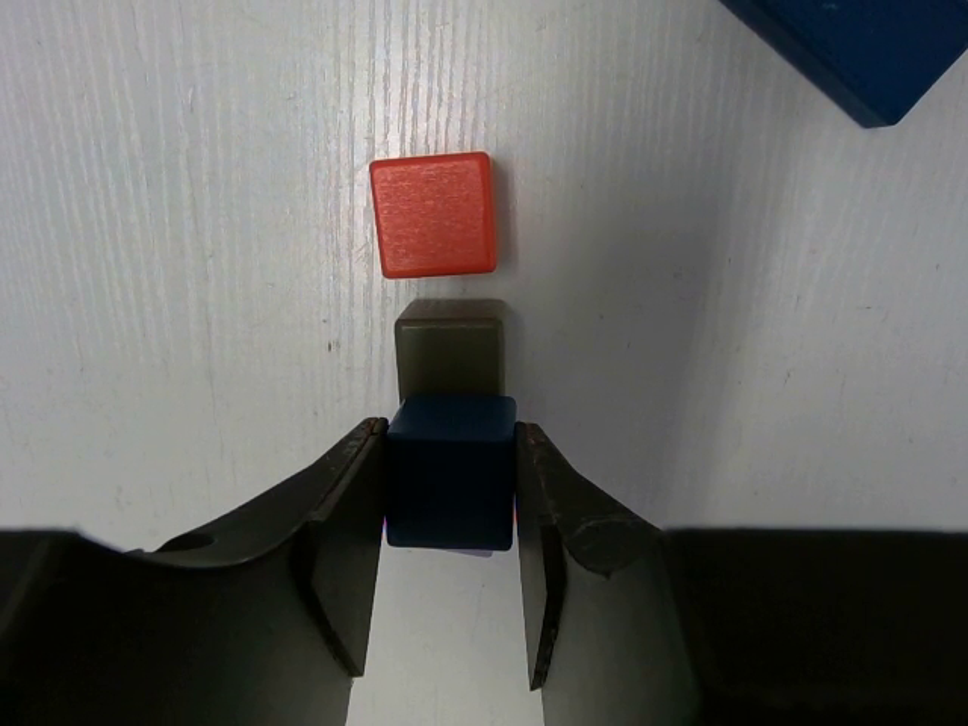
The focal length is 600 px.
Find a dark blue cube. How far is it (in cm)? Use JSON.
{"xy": [448, 442], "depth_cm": 13.2}
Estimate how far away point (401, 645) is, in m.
0.226
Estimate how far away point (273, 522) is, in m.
0.083
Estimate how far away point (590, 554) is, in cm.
6.8
